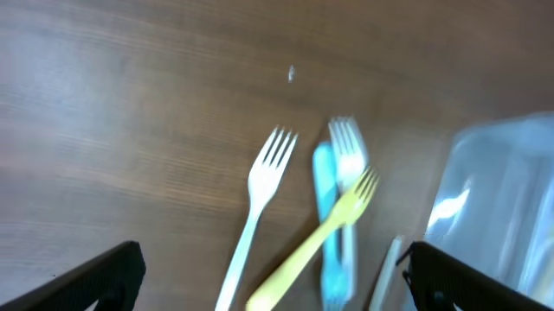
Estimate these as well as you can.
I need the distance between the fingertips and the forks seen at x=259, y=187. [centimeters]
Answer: 14.1
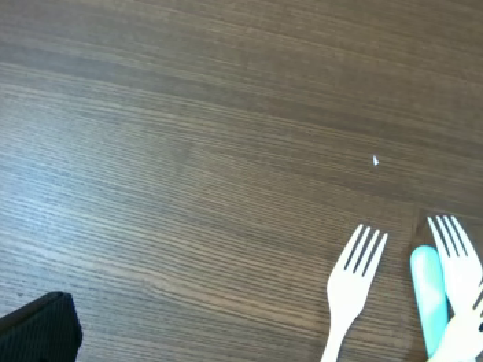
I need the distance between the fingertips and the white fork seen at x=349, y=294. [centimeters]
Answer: 20.1
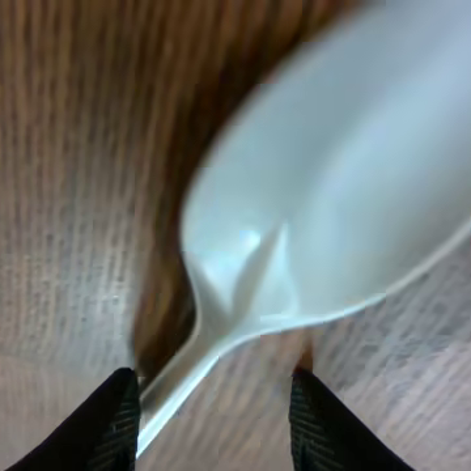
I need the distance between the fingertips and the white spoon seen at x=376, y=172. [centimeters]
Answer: 5.8
